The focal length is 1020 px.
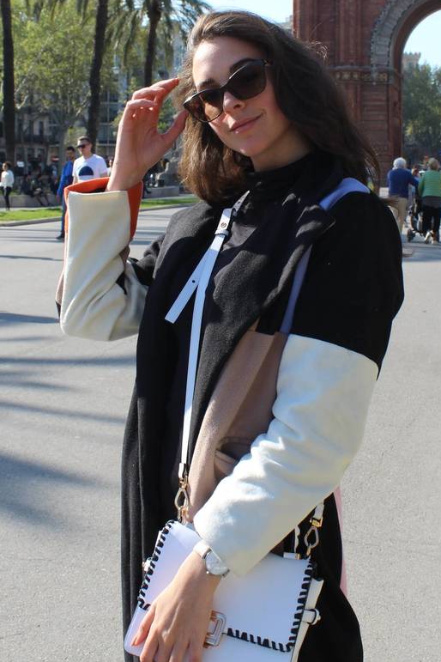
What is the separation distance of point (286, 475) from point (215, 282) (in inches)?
15.4

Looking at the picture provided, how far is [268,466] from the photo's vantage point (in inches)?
67.8

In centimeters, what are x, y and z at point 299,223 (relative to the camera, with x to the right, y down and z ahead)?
(14, -19, 182)

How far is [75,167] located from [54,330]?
11.7 ft

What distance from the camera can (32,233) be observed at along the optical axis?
2395 centimetres

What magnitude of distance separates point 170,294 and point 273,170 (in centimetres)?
33

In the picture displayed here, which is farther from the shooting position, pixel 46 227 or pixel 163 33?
pixel 163 33

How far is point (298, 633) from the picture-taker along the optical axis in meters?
1.77

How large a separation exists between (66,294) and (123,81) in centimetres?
5764

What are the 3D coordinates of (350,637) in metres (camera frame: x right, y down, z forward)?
(0.25, 0.58, 1.99)

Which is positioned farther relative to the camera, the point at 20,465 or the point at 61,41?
the point at 61,41

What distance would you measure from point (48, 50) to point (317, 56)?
59.7m

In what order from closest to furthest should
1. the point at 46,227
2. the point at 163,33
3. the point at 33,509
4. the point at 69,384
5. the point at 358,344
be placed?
the point at 358,344, the point at 33,509, the point at 69,384, the point at 46,227, the point at 163,33

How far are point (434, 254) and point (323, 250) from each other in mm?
17615

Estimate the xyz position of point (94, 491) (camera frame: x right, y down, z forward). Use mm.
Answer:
(-655, 832, 5417)

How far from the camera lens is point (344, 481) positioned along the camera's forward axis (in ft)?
19.0

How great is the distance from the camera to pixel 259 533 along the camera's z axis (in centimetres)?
172

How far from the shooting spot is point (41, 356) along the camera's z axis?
8970 mm

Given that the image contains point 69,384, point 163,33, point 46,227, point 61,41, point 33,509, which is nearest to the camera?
point 33,509

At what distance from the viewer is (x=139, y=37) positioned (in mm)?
46874

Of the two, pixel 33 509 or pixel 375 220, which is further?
pixel 33 509

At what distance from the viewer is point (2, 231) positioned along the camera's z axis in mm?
24545

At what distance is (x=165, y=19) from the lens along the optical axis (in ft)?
133
